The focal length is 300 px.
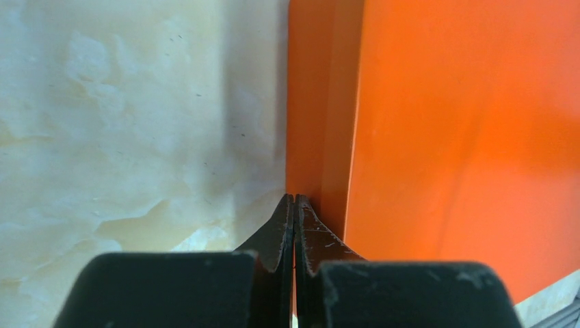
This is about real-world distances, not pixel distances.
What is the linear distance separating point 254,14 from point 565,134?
26.9 cm

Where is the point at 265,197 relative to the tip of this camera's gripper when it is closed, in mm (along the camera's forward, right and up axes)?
(17, -17, 0)

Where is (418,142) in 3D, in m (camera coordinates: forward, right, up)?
(0.176, 0.074, 0.013)

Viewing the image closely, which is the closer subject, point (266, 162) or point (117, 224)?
point (117, 224)

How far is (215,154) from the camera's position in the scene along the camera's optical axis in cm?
14.6

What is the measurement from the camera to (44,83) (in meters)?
0.107

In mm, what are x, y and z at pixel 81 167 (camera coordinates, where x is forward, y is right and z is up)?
(119, -87, -1)

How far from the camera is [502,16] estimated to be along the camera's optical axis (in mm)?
179

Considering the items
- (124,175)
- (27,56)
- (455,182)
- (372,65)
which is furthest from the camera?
(455,182)

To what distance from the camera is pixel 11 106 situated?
10.4 cm

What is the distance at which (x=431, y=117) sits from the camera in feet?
0.579

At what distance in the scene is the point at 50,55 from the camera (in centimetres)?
10.5

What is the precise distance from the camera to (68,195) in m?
0.120

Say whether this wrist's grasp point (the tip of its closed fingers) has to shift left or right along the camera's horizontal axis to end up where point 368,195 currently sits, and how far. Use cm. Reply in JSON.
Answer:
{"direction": "right", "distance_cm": 4.1}

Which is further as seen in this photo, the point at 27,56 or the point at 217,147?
the point at 217,147

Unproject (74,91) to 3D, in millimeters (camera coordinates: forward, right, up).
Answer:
(111, -84, 28)

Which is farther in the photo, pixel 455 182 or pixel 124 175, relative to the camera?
pixel 455 182

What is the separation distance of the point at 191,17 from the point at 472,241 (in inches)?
9.45

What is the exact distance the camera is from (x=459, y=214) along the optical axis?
211 mm

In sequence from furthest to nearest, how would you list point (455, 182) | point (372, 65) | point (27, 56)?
point (455, 182) → point (372, 65) → point (27, 56)

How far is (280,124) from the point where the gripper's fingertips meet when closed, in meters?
0.043

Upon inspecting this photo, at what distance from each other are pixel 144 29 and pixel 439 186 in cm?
18.6

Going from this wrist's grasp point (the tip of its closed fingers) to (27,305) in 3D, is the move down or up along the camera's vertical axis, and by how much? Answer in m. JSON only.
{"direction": "down", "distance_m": 0.040}

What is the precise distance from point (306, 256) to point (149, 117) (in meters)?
0.094

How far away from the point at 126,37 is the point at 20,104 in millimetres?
44

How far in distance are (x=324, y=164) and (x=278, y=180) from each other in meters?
0.038

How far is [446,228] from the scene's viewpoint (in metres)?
0.208
